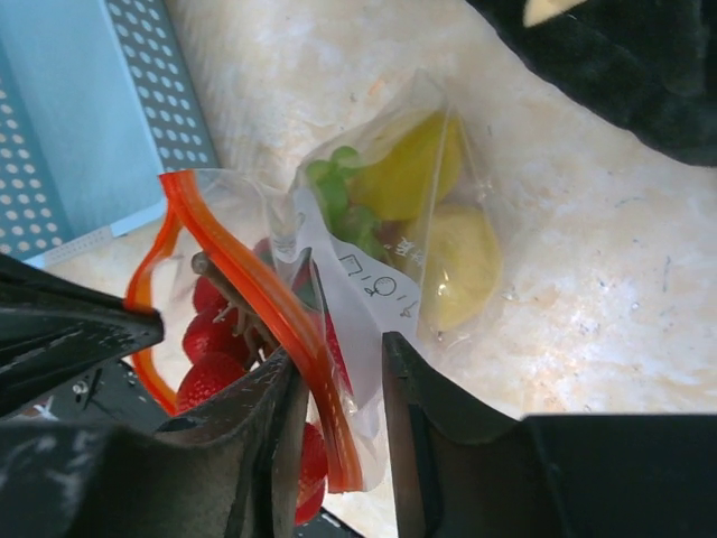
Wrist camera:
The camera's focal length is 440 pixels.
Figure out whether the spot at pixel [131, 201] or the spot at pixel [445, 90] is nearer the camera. I'd say the spot at pixel [445, 90].
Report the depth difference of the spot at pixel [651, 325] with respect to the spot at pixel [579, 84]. Depth difference is 0.056 m.
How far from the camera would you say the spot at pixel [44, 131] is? Estimated at 0.432 m.
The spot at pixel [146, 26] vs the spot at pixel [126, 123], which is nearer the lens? The spot at pixel [146, 26] is in front.
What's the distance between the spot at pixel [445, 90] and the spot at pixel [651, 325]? Around 0.218 m, point to point.
